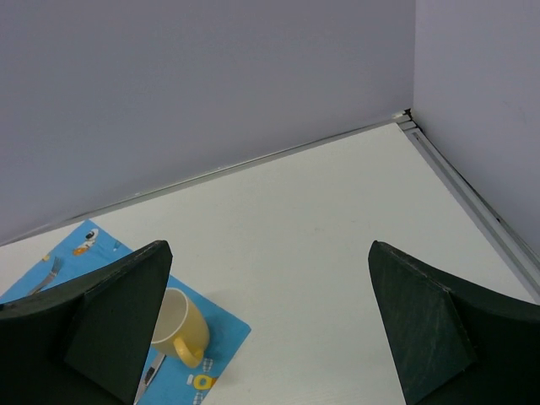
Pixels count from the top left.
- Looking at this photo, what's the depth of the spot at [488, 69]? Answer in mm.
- roughly 473 millimeters
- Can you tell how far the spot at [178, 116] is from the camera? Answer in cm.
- roughly 69.6 centimeters
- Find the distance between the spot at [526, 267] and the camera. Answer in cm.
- roughly 46.8 centimeters
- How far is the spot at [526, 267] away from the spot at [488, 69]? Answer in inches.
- roughly 11.3 inches
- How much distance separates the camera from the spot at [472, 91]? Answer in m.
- roughly 0.525 meters
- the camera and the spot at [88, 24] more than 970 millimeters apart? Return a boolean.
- false
